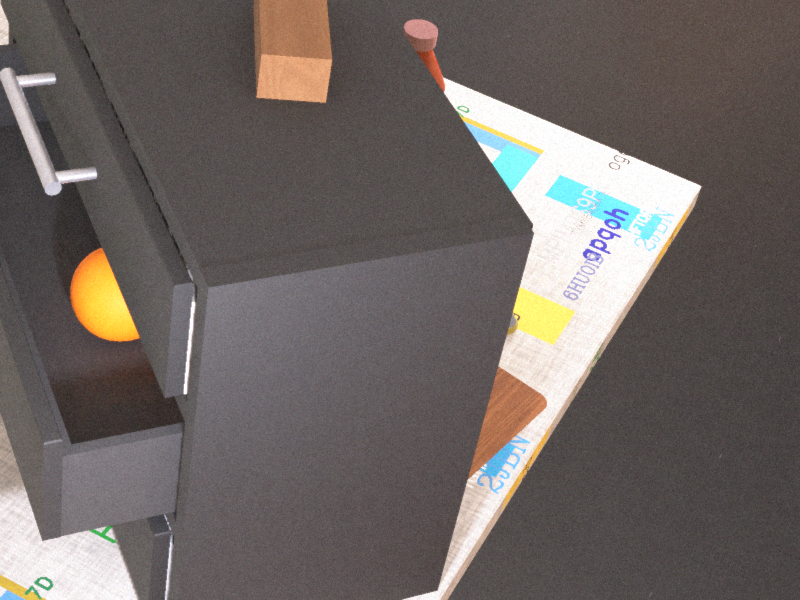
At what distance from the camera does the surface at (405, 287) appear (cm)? 99.7 centimeters
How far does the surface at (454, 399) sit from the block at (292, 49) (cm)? 24.8 centimeters
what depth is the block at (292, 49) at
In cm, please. 105.4 centimeters
